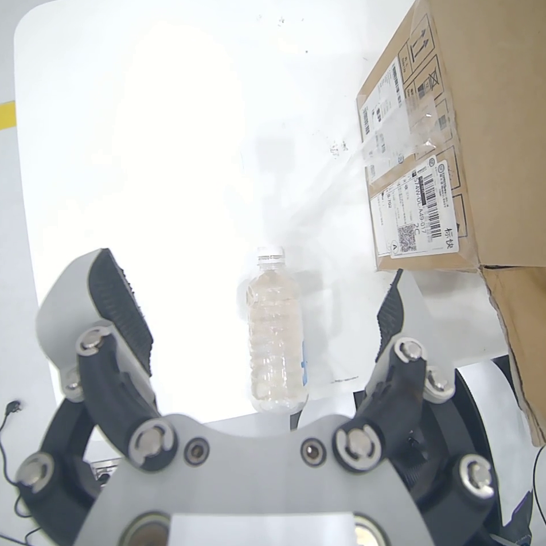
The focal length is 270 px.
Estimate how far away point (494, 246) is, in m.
0.167
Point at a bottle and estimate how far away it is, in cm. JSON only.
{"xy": [274, 307], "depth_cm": 29.9}
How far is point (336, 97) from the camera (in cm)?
35.9
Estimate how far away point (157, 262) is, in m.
0.340
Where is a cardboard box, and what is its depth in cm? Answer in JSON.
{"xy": [498, 147], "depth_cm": 15.2}
